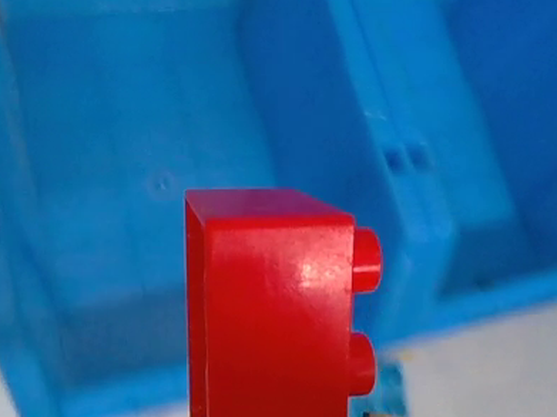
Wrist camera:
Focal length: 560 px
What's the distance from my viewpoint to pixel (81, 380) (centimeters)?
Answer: 25.4 cm
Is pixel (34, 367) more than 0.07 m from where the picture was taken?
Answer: yep
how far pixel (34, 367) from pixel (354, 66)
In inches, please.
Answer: 6.2 in
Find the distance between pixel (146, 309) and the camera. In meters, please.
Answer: 0.273 m
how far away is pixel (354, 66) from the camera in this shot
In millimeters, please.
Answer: 221 mm
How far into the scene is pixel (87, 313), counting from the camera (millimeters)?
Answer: 265 mm
